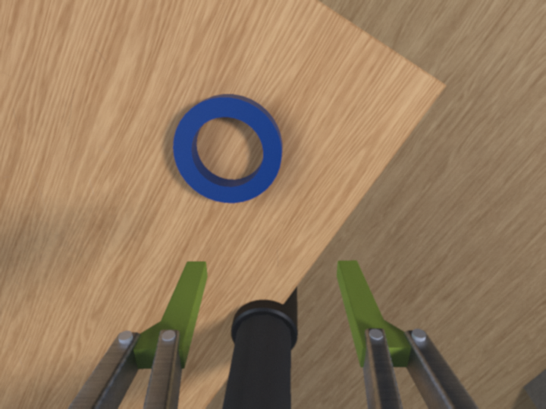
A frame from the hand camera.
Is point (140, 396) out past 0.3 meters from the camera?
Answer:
yes
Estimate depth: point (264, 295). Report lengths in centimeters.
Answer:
50.0 centimeters
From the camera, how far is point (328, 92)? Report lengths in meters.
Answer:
0.391 meters
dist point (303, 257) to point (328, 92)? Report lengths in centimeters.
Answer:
20.1 centimeters
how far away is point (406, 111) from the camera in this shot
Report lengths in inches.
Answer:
15.5 inches
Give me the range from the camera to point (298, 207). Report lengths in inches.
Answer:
17.5 inches
